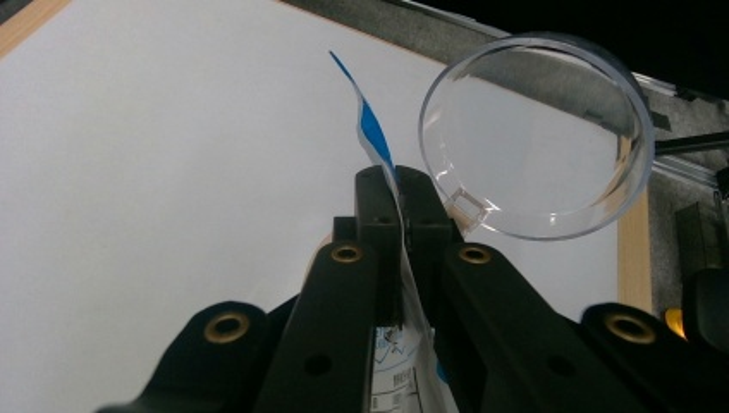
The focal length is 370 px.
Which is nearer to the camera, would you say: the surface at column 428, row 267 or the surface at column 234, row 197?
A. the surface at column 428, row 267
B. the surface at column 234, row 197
A
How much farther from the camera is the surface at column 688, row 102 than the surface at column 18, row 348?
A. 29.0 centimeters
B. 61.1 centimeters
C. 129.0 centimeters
C
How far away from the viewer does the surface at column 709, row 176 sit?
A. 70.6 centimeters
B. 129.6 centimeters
B
